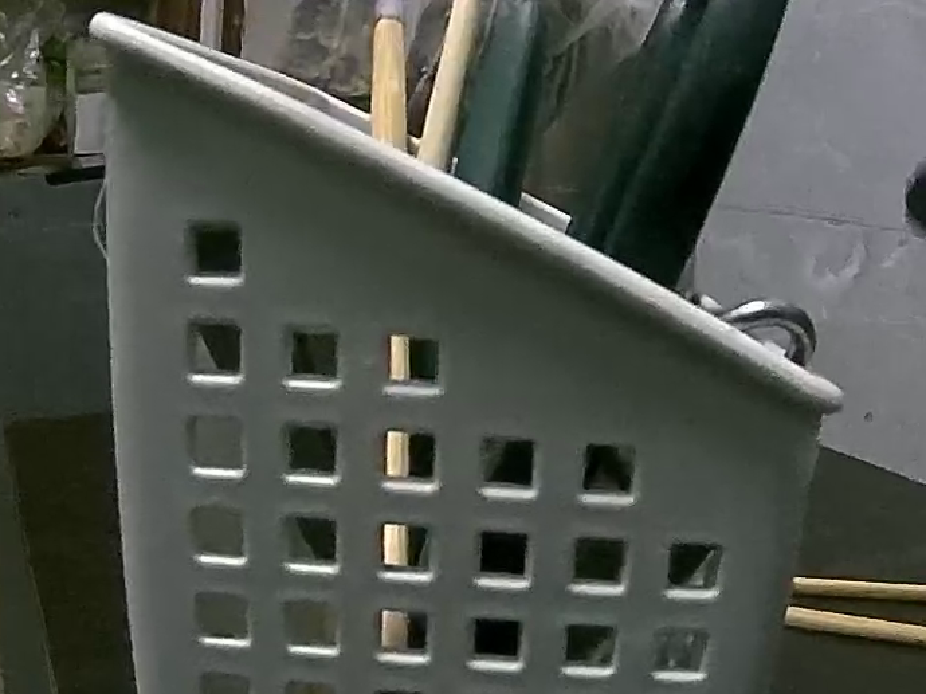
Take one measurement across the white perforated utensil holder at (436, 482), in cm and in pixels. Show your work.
Actual size ≈ 6.9 cm
Opposite edges: (118, 487), (807, 483)
Size in pixels = sqrt((807 - 118)^2 + (487 - 483)^2) = 689 px
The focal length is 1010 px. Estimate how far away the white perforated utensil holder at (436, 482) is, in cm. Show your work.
Distance = focal length * actual size / size in pixels = 1010 * 6.9 / 689 = 10.1 cm
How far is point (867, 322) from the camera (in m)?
0.587
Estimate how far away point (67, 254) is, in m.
1.125
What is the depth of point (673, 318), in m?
0.087
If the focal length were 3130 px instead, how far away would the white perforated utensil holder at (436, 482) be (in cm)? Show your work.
Distance = focal length * actual size / size in pixels = 3130 * 6.9 / 689 = 31.3 cm
